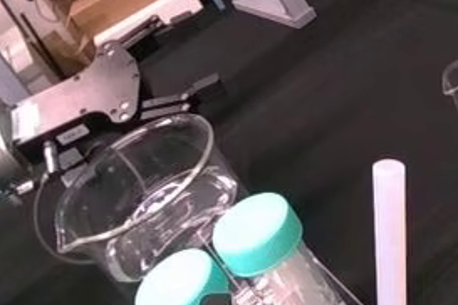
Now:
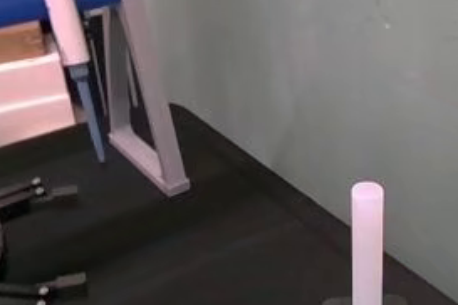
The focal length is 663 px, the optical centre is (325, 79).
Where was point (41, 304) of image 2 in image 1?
[185, 107]
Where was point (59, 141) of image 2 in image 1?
[193, 24]
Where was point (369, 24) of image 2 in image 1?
out of view
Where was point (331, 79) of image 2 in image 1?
out of view
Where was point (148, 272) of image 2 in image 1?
[295, 89]
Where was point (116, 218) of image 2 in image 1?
[257, 60]
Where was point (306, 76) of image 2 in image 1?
out of view
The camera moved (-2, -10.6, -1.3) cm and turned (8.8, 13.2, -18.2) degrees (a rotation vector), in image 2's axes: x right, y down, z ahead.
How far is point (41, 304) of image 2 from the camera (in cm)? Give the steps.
Same point in image 1: (185, 107)
Lens distortion: small
Corrected for the turn = (185, 107) rotated by (-8.8, -13.2, 18.2) degrees = (-6, 140)
Disparity in y = 140 - 304 = -164 px
Pixels from centre = 140 - 79 = 61 px
Depth = (focal length * move down - pixels from centre * move ahead) / disparity = (663 * (-10.6) - 61 * (-1.3)) / (-164) = (-7027.8 - (-79.3)) / (-164) = -6948.5 / (-164) = 42.4 cm
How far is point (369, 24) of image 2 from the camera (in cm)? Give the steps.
Same point in image 1: out of view, so can't triangulate
Depth ≈ 97.8 cm
